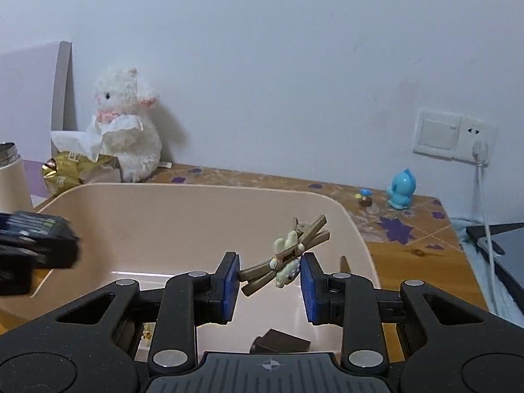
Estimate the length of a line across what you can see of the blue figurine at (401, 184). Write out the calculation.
Physical size ≈ 7.4 cm
Edge pixels: (394, 208), (407, 168)
Apparent size = √((407 − 394)² + (208 − 168)²) = 42 px
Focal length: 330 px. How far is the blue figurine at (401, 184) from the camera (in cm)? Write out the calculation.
Depth = focal length × physical size / apparent size = 330 × 7.4 / 42 = 58.1 cm
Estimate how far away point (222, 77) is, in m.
0.621
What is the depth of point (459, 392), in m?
0.043
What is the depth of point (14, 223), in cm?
16.6
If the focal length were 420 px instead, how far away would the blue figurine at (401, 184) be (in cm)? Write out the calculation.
Depth = focal length × physical size / apparent size = 420 × 7.4 / 42 = 74.0 cm
